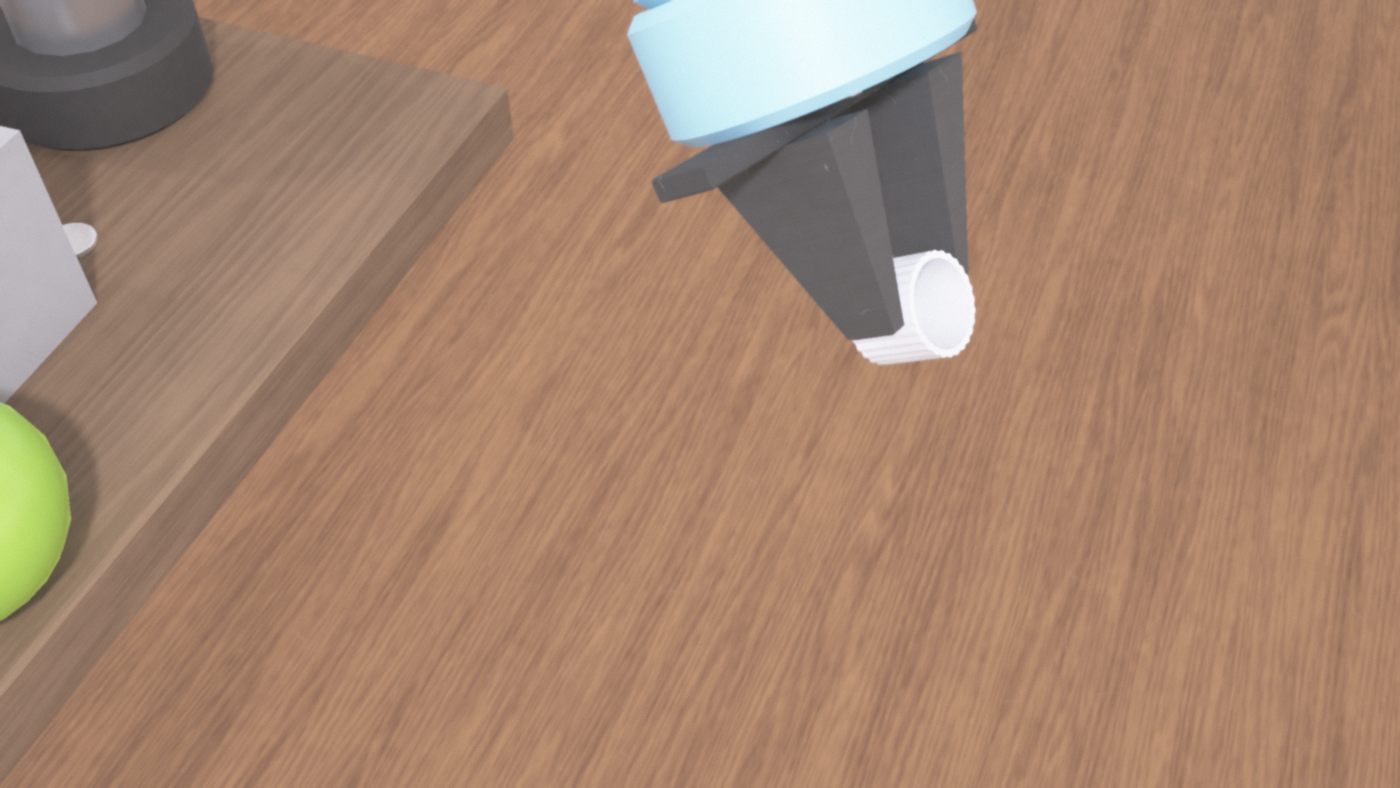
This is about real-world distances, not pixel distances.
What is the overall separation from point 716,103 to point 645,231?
1.450 metres

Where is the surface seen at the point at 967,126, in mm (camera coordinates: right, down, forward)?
(365, -365, 1903)

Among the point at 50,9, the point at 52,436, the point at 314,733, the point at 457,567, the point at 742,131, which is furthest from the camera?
the point at 457,567

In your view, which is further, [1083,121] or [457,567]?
[1083,121]

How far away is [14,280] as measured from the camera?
0.455 meters

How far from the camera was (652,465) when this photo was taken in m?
1.499

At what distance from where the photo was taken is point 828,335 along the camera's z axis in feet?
5.350

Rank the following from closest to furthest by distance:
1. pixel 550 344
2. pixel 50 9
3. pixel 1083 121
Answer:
pixel 50 9 → pixel 550 344 → pixel 1083 121

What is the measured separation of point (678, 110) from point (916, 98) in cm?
6.3

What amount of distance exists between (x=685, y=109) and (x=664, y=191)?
0.024 metres

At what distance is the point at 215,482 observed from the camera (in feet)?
1.515

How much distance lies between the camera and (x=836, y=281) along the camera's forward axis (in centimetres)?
34.7

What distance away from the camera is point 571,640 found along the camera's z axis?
1349 millimetres

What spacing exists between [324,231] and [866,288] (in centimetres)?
25.8

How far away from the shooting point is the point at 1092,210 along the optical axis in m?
1.780

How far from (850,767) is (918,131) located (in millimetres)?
990

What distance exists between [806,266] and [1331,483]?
1.299 m

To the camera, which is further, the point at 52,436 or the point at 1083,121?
the point at 1083,121

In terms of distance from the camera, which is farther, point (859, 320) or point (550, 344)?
point (550, 344)

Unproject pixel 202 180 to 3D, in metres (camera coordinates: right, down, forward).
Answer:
(-0.194, -0.083, 0.544)

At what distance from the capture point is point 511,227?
1769mm

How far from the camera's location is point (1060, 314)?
165.1 cm

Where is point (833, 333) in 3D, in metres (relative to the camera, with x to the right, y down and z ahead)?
(0.156, -0.071, 1.633)
